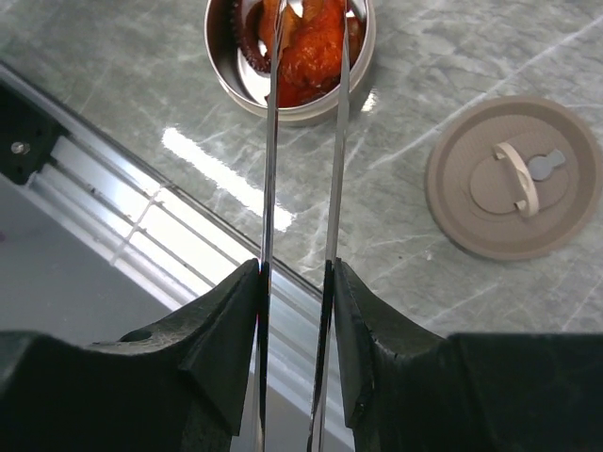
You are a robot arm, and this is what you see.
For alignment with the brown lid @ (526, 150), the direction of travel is right.
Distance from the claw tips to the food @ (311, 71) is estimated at 6 in.
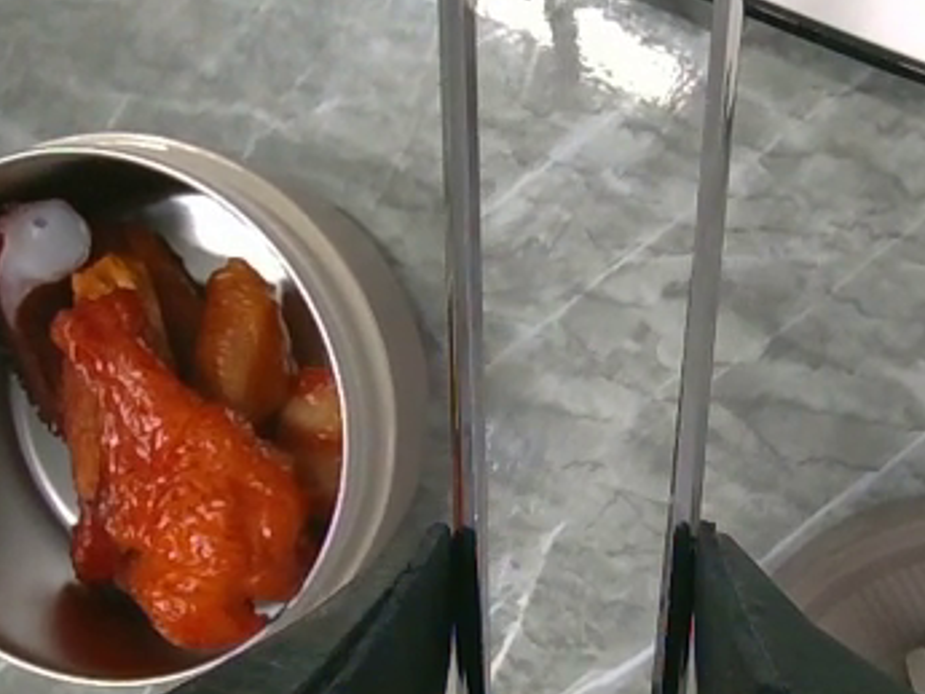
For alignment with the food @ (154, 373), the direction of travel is left.
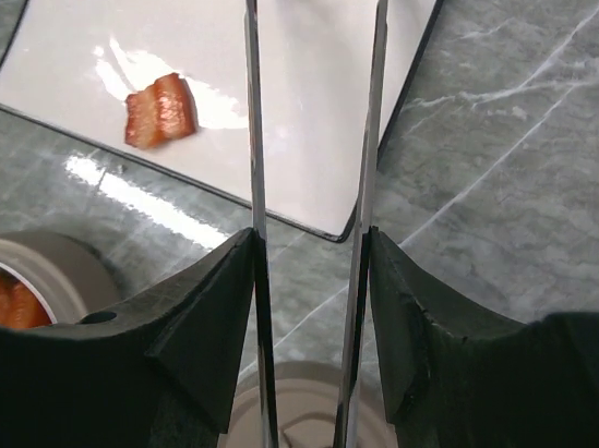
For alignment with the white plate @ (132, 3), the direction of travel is left.
